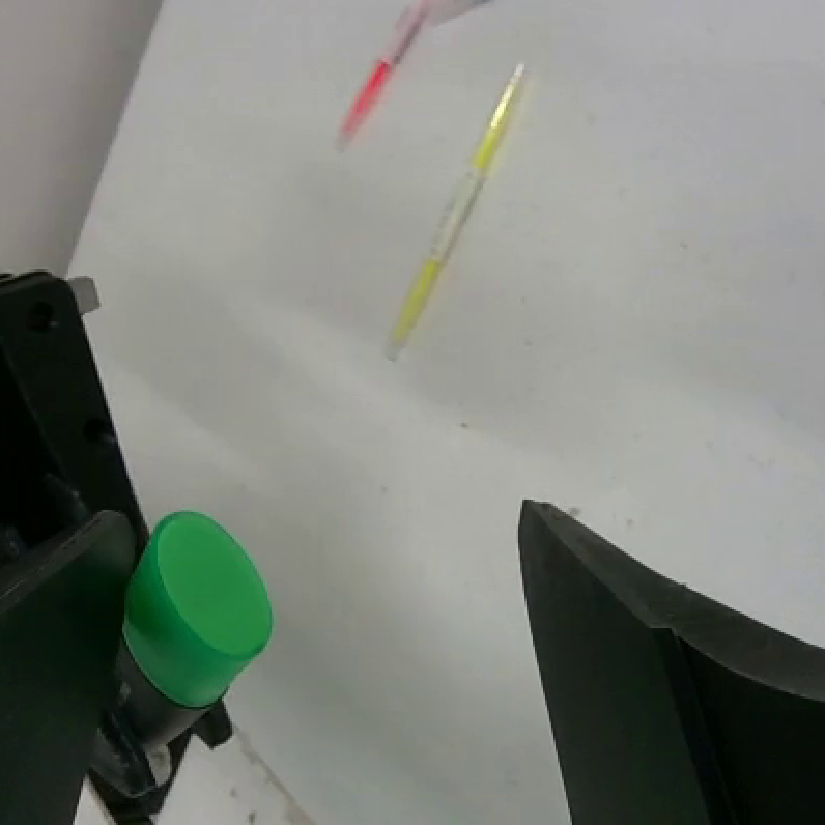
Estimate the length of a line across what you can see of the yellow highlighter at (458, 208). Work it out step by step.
Physical size ≈ 15.1 cm
Endpoints: (389, 354), (523, 74)
Size in pixels = √((523 − 389)² + (354 − 74)²) = 310 px
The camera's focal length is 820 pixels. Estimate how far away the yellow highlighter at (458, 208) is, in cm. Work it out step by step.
Distance = focal length × physical size / size in pixels = 820 × 15.1 / 310 = 39.9 cm
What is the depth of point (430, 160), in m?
0.427
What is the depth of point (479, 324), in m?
0.388
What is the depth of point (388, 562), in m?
0.405
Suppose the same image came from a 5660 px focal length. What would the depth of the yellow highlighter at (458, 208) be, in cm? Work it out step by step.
Distance = focal length × physical size / size in pixels = 5660 × 15.1 / 310 = 275.7 cm
